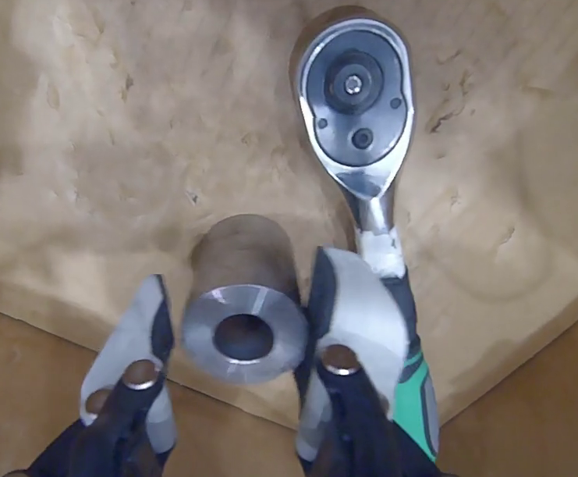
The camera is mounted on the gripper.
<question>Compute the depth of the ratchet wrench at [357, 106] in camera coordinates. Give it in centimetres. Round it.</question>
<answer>Close to 11 centimetres.</answer>
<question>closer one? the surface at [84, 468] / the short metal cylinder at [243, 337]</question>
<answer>The nearer one is the surface at [84, 468].</answer>
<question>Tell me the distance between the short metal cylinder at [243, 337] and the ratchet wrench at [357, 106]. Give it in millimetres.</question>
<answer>I'd say 74 millimetres.</answer>
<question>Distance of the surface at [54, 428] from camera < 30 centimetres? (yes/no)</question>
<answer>Yes.</answer>
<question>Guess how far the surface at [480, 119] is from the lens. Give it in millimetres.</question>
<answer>Somewhere near 137 millimetres.</answer>
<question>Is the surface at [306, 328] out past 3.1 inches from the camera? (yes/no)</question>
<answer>Yes.</answer>
